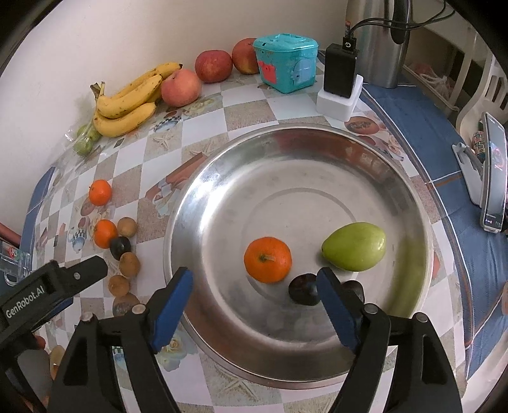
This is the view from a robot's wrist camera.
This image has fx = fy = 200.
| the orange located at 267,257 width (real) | 36 mm |
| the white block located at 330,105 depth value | 205 mm |
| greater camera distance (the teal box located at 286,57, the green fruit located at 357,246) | The teal box |
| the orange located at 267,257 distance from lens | 137 mm |
